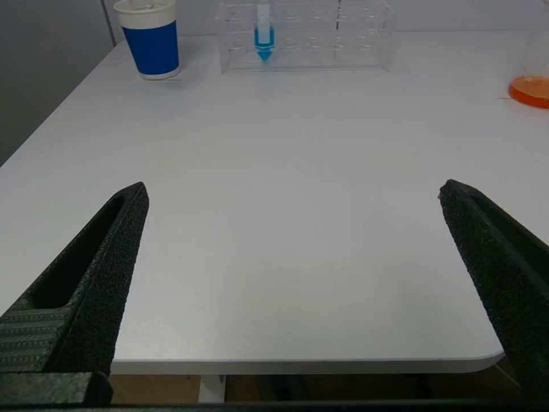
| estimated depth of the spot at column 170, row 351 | 22 cm. |
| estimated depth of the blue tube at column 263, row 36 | 52 cm. |
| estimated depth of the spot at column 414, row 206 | 31 cm. |
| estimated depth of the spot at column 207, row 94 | 47 cm. |
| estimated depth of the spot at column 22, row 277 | 27 cm. |
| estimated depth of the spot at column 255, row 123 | 42 cm. |
